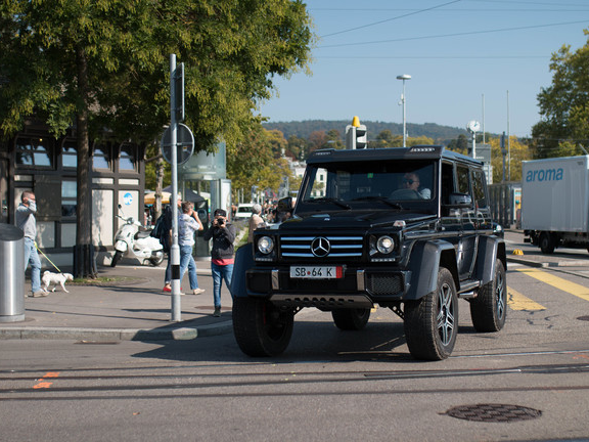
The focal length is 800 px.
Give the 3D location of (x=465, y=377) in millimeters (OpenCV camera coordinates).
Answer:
(1567, 1427, 7297)

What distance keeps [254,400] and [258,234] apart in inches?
87.2

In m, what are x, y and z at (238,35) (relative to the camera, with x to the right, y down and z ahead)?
(-1.18, -3.91, 16.87)

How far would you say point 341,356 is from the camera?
8.72 meters

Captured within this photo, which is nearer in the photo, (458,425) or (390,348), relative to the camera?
(458,425)

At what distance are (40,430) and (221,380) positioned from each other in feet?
6.91

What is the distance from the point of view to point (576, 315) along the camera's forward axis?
472 inches

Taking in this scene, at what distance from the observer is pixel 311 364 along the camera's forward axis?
8.16 meters

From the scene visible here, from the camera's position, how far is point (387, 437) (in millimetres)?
5248

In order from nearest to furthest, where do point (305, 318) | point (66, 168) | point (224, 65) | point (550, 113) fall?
1. point (305, 318)
2. point (224, 65)
3. point (66, 168)
4. point (550, 113)

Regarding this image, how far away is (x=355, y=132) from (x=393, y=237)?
8290 mm

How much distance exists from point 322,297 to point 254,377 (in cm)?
101

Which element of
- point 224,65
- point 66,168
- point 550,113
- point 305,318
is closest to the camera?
point 305,318

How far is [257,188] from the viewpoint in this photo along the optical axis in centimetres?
7860

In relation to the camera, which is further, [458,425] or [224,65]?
[224,65]

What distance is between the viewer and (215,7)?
1680cm

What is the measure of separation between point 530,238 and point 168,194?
23.0 meters

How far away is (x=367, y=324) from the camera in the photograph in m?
11.5

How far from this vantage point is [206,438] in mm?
5288

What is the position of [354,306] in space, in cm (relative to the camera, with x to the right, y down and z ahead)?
(58, 83, 774)

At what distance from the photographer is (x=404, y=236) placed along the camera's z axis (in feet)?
25.4

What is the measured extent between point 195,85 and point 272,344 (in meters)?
8.83
